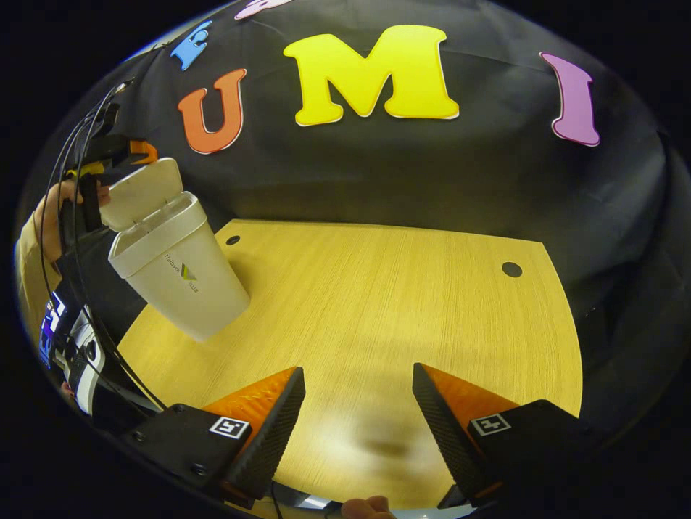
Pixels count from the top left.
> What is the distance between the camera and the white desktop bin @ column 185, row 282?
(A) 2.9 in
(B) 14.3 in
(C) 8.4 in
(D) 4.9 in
(B) 14.3 in
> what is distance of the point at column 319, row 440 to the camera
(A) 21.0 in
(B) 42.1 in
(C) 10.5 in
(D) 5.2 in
(C) 10.5 in
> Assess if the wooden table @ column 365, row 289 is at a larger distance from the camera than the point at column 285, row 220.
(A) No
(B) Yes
(A) No
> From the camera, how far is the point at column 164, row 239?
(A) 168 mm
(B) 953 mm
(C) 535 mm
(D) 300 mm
(D) 300 mm
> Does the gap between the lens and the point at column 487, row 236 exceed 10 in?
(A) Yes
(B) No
(A) Yes
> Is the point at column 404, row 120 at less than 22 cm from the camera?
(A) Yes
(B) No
(B) No
